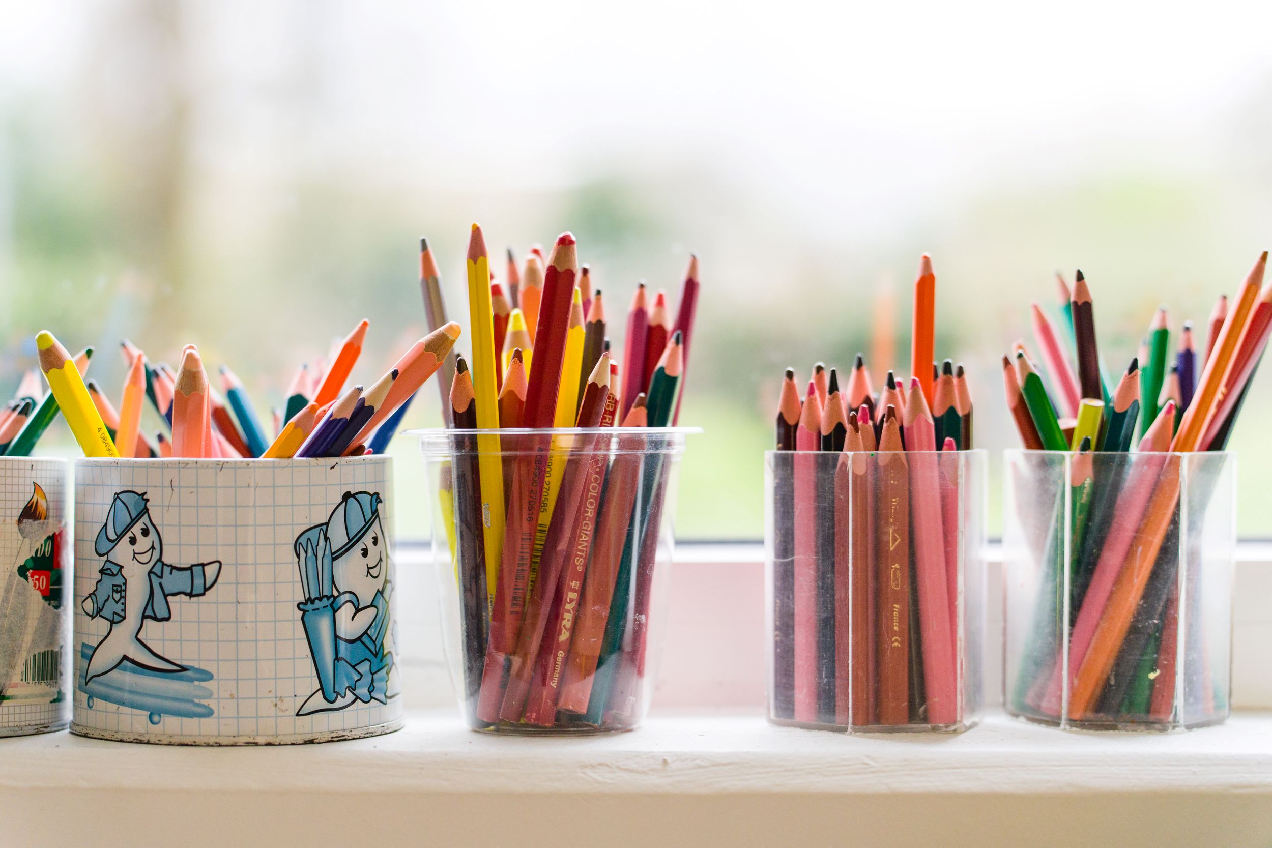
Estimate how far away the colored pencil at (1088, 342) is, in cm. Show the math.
Edges: (1077, 271), (1092, 397)
Actual size across the line of sight ≈ 4.1 cm
Size in the image = √((1092 − 1077)² + (397 − 271)²) = 127 px
Focal length ≈ 3120 px
Distance = focal length × actual size / size in the image = 3120 × 4.1 / 127 = 100.7 cm
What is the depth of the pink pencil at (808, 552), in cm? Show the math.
Edges: (808, 387), (804, 721)
Actual size across the line of sight ≈ 10.6 cm
Size in the image = √((808 − 804)² + (721 − 387)²) = 334 px
Distance = focal length × actual size / size in the image = 3120 × 10.6 / 334 = 99.0 cm
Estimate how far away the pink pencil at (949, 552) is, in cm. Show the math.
Edges: (953, 439), (951, 641)
Actual size across the line of sight ≈ 6.4 cm
Size in the image = √((953 − 951)² + (641 − 439)²) = 202 px
Distance = focal length × actual size / size in the image = 3120 × 6.4 / 202 = 98.9 cm
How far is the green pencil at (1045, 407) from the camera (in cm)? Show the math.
Edges: (1019, 351), (1057, 450)
Actual size across the line of sight ≈ 3.4 cm
Size in the image = √((1057 − 1019)² + (450 − 351)²) = 106 px
Distance = focal length × actual size / size in the image = 3120 × 3.4 / 106 = 100.1 cm
